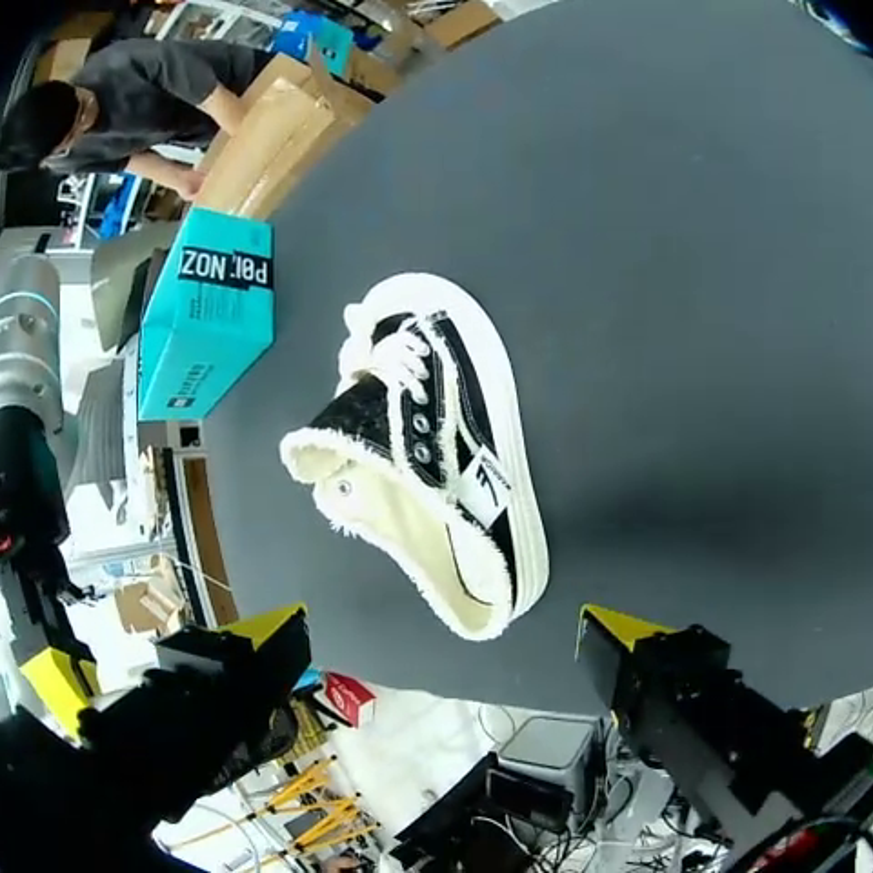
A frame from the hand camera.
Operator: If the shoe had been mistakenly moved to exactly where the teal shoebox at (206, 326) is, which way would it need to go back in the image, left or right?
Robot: right
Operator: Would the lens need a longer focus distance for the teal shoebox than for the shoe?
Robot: yes
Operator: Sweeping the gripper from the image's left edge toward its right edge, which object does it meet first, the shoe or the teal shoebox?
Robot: the teal shoebox
